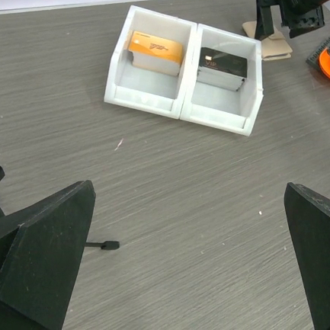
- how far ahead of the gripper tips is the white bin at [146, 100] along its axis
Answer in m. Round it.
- 0.31 m
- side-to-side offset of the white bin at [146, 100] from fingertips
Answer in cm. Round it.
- 7 cm left
